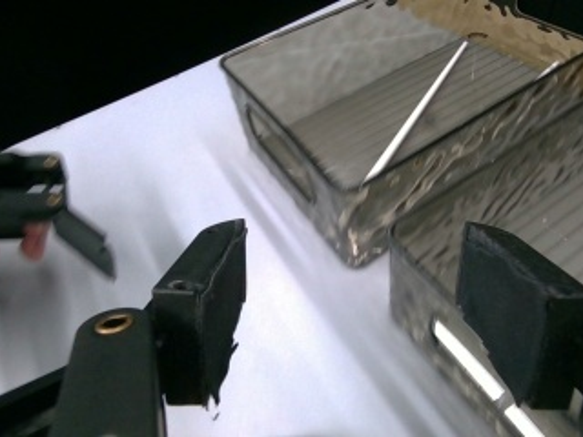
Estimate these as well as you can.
From the lens, the chopstick at x=416, y=113 is about 31.7cm away.
From the lens, pixel x=490, y=195 is about 21.1cm away.
From the lens, pixel x=82, y=184 is about 34.2cm away.
From the lens, pixel x=170, y=203 is about 31.0cm away.
From the lens, pixel x=500, y=42 is about 35.5cm away.
From the lens, pixel x=274, y=233 is about 27.2cm away.
